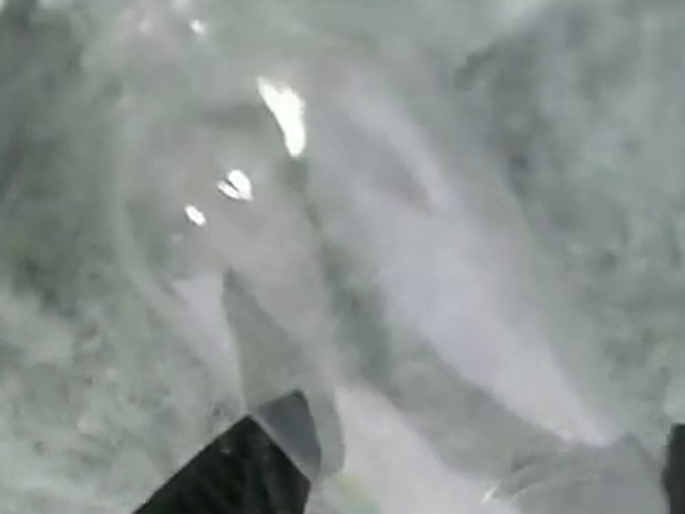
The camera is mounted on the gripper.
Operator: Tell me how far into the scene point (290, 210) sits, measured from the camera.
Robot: 11.3 cm
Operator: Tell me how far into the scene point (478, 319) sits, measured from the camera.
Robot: 12.0 cm
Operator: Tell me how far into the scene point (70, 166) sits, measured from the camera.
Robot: 11.8 cm
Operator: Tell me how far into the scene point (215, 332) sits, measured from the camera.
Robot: 12.7 cm
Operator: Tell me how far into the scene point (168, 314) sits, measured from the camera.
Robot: 12.8 cm
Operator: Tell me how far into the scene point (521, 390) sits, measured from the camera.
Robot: 12.4 cm
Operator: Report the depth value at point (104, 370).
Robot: 13.3 cm
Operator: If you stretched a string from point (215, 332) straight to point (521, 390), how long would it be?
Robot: 4.8 cm
